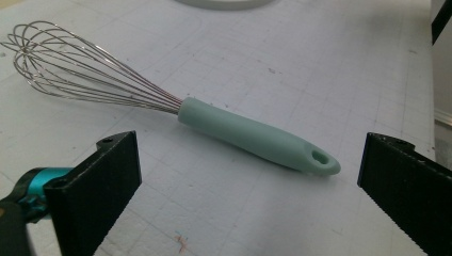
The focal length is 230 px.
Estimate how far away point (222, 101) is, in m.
0.220
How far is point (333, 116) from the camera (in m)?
0.218
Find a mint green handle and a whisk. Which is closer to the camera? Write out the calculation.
Mint green handle: pixel (261, 139), depth ~ 17.2 cm
Whisk: pixel (66, 66), depth ~ 23.5 cm
Compare the depths: 17.2 < 23.5
Answer: mint green handle
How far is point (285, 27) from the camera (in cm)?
31.1
